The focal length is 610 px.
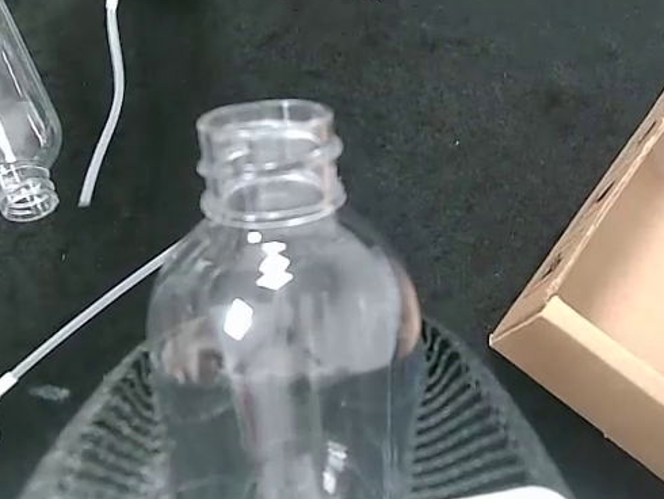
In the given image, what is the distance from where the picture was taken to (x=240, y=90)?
254mm

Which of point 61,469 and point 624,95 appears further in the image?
point 624,95

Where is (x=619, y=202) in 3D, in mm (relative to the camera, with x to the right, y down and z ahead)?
(114, -18, 243)

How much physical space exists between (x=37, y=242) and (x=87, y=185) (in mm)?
28

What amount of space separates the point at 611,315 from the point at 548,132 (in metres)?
0.079

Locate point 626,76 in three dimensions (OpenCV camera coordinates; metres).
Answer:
(0.128, -0.075, 0.267)

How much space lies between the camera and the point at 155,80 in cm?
25.3

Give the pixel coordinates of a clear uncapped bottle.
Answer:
(275,322)

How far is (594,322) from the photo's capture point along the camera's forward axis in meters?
0.227

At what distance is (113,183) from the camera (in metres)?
0.237

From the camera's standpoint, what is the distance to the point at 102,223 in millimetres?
231

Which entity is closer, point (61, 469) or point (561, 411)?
point (61, 469)

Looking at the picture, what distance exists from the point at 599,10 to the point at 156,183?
21.0 centimetres

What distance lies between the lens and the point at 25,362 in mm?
211

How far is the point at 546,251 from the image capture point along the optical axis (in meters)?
0.237

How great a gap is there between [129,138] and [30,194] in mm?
47

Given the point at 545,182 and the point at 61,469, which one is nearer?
the point at 61,469

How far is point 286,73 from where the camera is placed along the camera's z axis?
0.258 m
